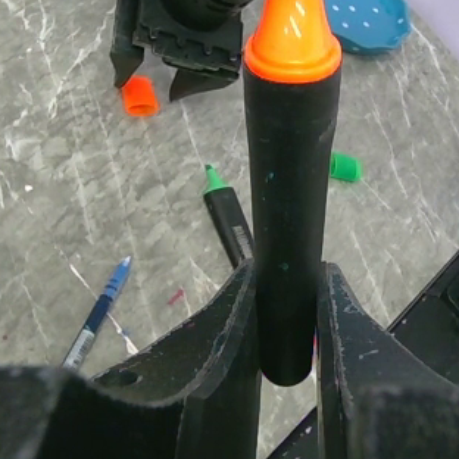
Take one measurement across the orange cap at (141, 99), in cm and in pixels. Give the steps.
True size ≈ 3.4 cm
Edge pixels: (141, 75), (141, 115)
Size in the image = 115 - 75 = 40 px
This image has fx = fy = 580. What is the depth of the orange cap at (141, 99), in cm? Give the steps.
Distance = focal length × true size / size in the image = 580 × 3.4 / 40 = 49.3 cm
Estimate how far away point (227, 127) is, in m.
0.530
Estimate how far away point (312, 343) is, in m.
0.131
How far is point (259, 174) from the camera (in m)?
0.100
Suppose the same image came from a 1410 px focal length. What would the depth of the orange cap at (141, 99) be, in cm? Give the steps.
Distance = focal length × true size / size in the image = 1410 × 3.4 / 40 = 119.8 cm
